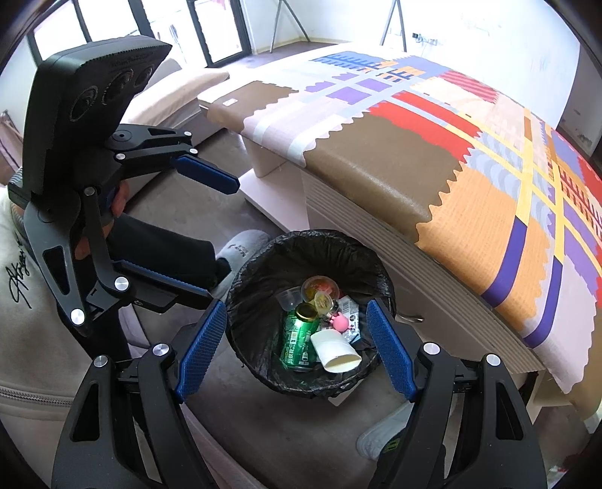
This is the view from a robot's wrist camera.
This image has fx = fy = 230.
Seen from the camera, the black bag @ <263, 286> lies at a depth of 14.5 inches.
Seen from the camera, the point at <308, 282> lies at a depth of 17.4 inches.
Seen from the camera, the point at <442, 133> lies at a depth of 11.3 inches.
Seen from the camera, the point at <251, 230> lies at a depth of 28.2 inches.
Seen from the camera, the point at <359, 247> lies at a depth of 13.3 inches.
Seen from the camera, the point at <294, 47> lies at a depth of 81.7 inches.
